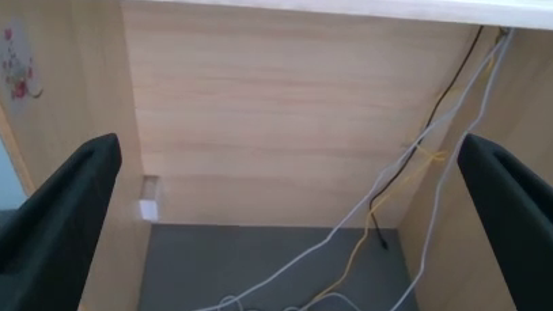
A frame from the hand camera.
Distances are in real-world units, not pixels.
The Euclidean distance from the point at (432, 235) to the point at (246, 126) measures 0.541 m.
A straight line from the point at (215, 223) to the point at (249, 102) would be 0.446 m long.
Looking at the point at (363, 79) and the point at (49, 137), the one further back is the point at (363, 79).
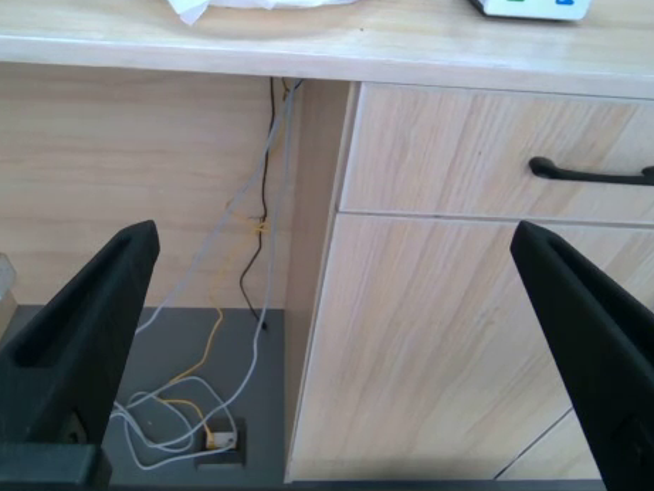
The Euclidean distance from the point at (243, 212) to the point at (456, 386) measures 0.597 m.
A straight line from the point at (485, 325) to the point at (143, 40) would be 0.487 m long.
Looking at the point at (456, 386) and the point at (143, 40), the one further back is the point at (456, 386).
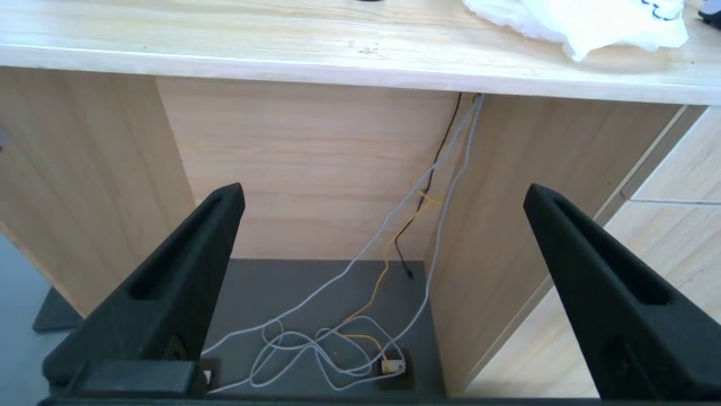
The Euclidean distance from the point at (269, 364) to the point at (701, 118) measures 1.067 m.
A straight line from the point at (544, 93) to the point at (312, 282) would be 1.029 m long.
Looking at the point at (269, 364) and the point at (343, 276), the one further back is the point at (343, 276).
